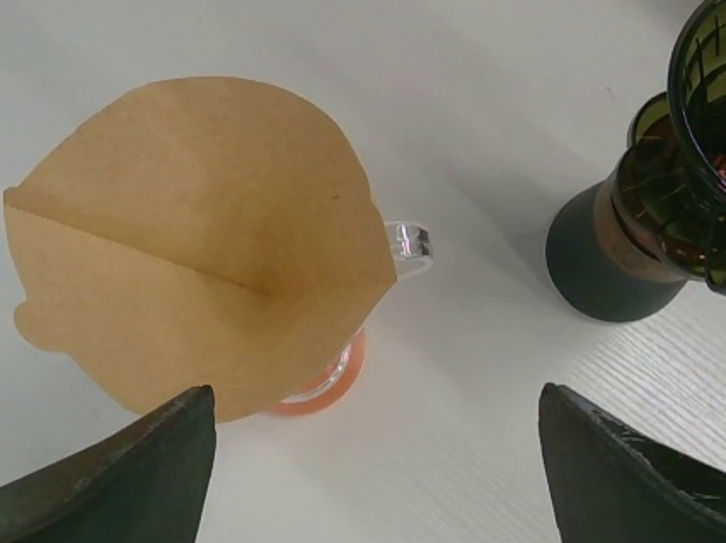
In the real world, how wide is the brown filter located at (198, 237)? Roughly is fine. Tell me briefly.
Something like 4 inches.
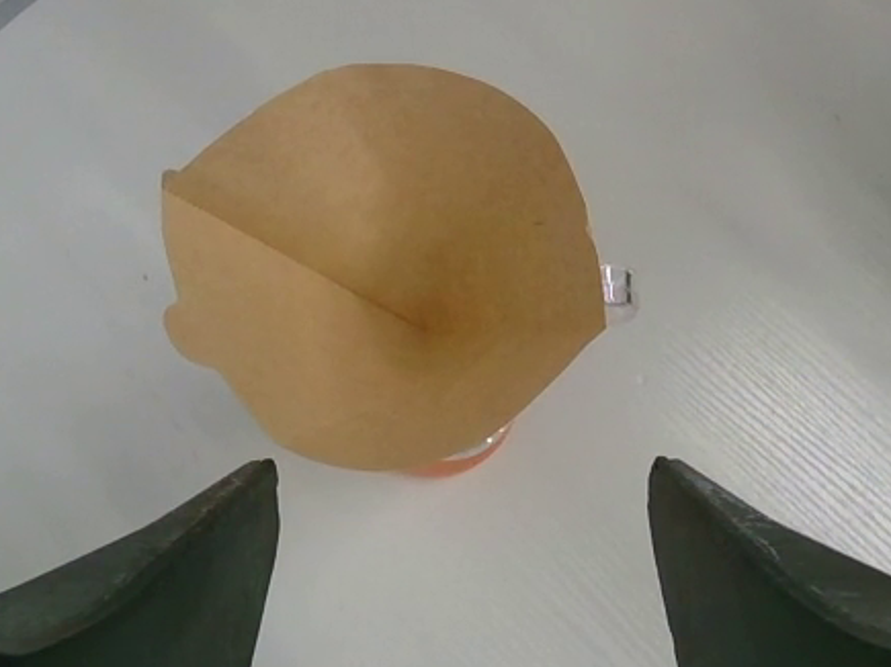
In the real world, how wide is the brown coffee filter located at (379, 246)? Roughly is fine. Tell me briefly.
Something like 4 inches.
